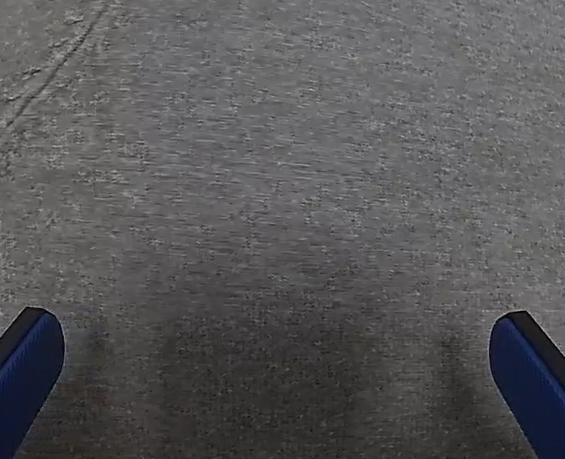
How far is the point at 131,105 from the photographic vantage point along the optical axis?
0.138 metres

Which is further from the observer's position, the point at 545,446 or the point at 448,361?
the point at 448,361

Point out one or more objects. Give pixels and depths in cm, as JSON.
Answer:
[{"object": "sweater", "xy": [311, 96], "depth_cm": 14.5}]

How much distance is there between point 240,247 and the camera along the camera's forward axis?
14.3cm

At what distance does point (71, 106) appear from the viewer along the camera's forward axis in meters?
0.136

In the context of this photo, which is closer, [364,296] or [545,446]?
[545,446]

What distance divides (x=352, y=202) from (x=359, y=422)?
0.064 metres

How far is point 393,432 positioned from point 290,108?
0.099 m

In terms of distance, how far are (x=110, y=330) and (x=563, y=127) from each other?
0.156 m

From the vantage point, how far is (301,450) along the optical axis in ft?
0.457

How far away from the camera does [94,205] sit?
0.451 ft

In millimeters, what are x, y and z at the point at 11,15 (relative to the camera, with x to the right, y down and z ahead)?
(-84, -64, 132)

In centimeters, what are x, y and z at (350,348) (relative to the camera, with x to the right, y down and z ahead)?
(1.9, 3.4, 14.4)

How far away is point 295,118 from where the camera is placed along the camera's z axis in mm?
145

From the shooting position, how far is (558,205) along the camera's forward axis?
0.496ft

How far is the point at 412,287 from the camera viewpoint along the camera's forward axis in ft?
0.480
